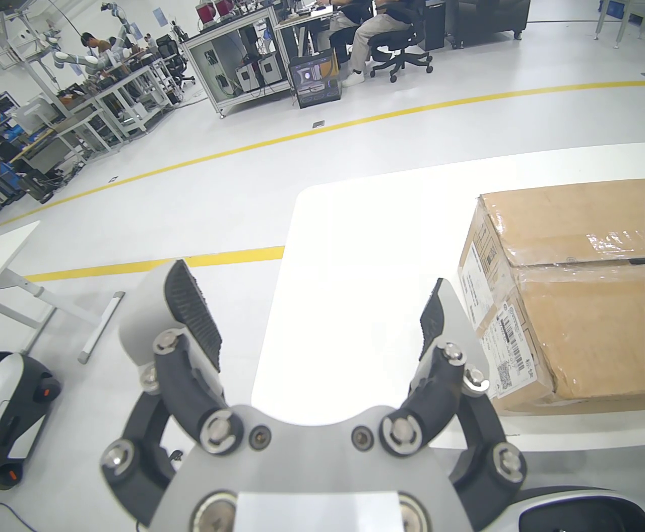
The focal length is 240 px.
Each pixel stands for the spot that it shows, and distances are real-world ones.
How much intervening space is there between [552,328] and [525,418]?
148mm

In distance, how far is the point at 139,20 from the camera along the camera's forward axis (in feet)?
12.646

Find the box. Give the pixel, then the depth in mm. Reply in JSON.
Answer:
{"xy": [564, 292], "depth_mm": 208}

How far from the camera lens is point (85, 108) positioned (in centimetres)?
356.6

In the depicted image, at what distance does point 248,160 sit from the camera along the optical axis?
88.11 inches

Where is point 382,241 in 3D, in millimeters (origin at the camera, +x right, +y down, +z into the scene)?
(146, -58, 505)

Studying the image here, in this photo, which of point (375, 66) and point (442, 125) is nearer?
point (442, 125)

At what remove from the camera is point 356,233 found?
53.8cm

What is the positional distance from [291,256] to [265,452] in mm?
502

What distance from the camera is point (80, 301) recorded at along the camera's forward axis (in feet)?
5.536

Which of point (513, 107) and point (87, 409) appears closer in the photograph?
point (87, 409)

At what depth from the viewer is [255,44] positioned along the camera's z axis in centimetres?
292.7

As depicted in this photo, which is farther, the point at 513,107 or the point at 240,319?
the point at 513,107

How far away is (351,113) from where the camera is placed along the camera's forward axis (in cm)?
223.6

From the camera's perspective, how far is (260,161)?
7.097 feet

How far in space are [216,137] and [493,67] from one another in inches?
116.59

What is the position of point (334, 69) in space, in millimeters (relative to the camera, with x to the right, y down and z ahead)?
(218, -2014, 2350)

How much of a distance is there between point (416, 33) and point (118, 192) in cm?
365.3
